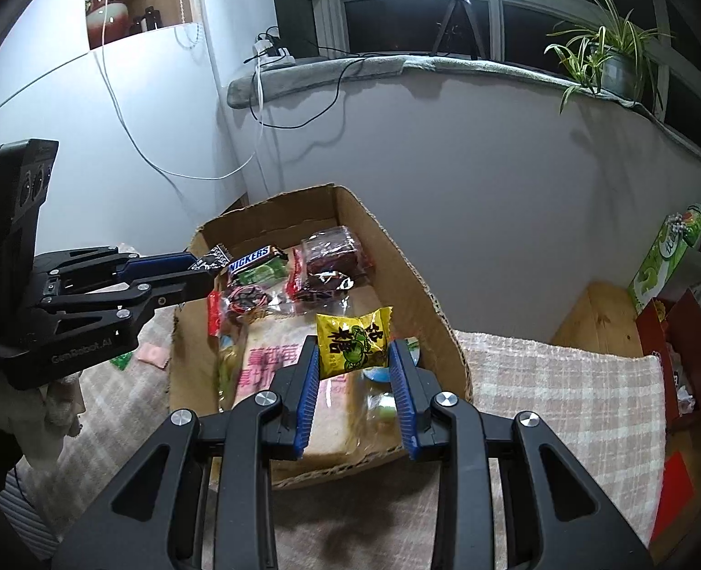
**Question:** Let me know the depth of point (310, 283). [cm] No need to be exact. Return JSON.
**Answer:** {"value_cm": 20}

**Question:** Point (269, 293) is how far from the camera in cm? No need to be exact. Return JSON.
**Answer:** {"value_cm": 24}

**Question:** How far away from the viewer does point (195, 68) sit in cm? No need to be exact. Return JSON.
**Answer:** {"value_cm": 43}

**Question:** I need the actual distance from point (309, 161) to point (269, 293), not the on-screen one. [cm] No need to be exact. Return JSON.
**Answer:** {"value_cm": 47}

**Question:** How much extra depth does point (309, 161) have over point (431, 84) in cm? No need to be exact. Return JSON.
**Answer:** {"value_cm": 21}

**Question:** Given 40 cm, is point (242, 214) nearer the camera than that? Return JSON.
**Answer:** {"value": true}

